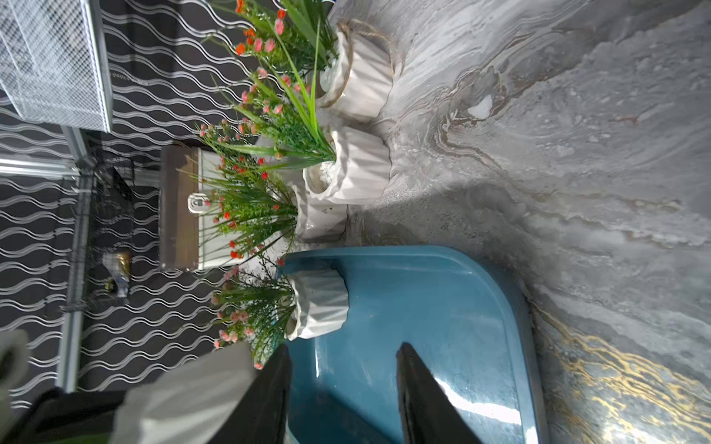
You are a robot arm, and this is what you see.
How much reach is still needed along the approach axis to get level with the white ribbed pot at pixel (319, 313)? 188mm.
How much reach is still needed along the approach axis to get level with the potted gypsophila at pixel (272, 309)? 193mm.
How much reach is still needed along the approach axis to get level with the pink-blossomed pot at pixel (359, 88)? 262mm.
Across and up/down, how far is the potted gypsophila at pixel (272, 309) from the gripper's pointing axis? Left: 103mm, down: 171mm.
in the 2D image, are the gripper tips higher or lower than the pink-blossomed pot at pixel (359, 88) Lower.
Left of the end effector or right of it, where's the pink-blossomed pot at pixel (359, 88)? Right.
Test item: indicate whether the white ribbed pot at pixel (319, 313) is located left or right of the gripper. Left.
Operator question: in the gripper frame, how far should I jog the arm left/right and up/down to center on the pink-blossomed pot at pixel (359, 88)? Right: 13mm, up: 84mm.
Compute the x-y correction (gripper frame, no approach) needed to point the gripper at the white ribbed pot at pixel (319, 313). Left: 38mm, down: 174mm.
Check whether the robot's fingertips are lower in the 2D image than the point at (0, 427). No.
